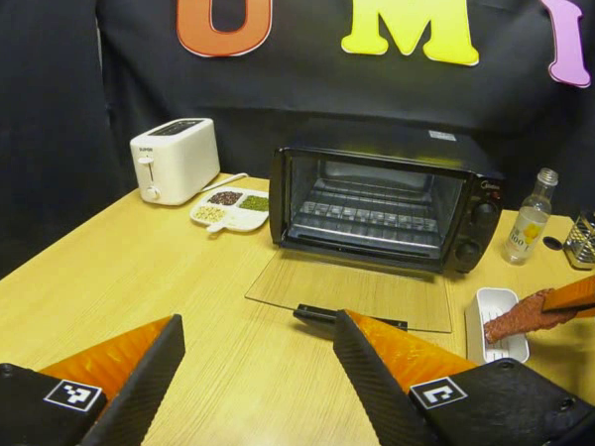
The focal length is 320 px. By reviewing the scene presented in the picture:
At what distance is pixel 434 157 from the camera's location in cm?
39.7

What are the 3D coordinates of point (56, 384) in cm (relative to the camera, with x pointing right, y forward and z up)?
(-7.1, 6.4, -6.0)

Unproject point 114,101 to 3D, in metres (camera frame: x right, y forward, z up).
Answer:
(-0.520, 0.733, 0.386)

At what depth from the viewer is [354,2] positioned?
1.839 ft

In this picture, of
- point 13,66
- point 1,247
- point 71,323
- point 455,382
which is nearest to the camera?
point 455,382

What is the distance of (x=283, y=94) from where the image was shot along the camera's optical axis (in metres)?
0.70

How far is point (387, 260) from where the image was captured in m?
0.47

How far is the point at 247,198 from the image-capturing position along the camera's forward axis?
0.65 m

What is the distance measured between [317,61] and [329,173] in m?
0.31

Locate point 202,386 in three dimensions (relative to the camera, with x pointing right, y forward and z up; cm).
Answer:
(-9.5, 29.3, -20.5)

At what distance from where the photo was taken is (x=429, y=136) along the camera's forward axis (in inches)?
19.63

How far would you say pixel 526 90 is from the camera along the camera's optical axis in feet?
1.85

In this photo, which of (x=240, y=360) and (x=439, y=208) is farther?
(x=439, y=208)

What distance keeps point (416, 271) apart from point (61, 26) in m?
1.03

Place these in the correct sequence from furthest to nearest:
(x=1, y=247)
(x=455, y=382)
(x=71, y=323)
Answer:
(x=1, y=247) > (x=71, y=323) > (x=455, y=382)

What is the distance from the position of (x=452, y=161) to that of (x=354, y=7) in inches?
19.96

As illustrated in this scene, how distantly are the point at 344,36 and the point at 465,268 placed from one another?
0.61m

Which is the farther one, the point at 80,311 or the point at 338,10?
the point at 338,10

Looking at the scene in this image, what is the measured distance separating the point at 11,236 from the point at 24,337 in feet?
1.88

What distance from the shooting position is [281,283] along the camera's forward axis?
45.3 cm

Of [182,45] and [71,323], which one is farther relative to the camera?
[182,45]

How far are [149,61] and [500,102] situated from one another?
0.91m

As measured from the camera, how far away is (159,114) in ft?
2.52
